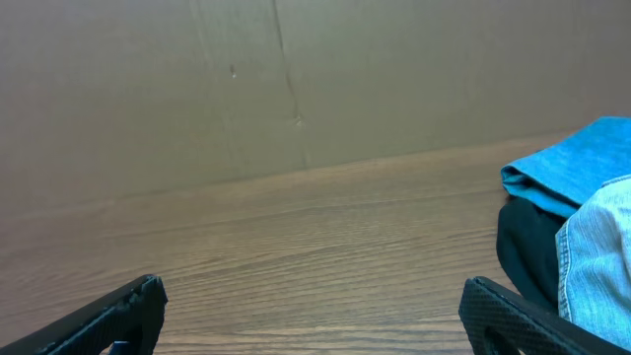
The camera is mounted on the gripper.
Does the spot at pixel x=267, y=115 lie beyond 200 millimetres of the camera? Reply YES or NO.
YES

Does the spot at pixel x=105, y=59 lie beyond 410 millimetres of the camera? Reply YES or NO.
YES

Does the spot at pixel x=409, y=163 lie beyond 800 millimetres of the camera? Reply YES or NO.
NO

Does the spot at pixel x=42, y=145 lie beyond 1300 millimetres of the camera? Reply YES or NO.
NO

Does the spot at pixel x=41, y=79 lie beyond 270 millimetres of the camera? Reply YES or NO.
YES

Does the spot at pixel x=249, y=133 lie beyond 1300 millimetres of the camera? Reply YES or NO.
NO

